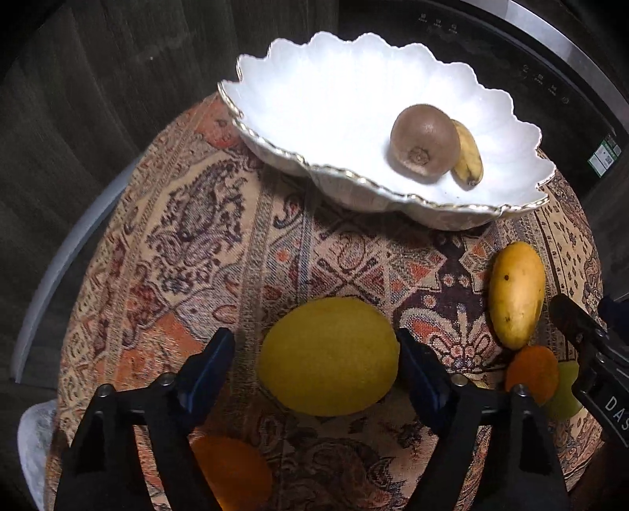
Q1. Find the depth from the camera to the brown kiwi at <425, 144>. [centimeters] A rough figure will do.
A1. ~13 centimeters.

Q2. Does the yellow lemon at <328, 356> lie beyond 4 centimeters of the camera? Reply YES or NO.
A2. YES.

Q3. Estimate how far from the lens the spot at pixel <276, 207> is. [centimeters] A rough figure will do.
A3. ~17 centimeters.

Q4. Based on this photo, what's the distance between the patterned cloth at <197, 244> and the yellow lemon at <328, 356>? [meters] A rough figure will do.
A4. ~0.12 meters.

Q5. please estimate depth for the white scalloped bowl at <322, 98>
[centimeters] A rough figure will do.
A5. ~20 centimeters.

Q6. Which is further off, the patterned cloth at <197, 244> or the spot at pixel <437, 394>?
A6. The patterned cloth at <197, 244>.

